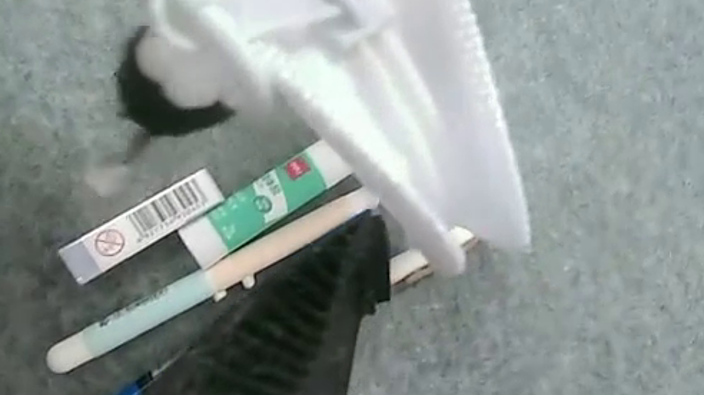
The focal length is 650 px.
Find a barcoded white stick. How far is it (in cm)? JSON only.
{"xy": [140, 226], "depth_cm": 24.3}
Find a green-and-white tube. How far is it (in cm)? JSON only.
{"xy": [269, 202], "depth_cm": 26.3}
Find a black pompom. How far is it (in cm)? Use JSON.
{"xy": [150, 106], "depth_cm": 26.2}
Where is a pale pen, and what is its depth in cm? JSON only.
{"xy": [206, 288], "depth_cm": 25.6}
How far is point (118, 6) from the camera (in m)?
0.26
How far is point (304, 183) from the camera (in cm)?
27.0
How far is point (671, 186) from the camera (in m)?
0.36
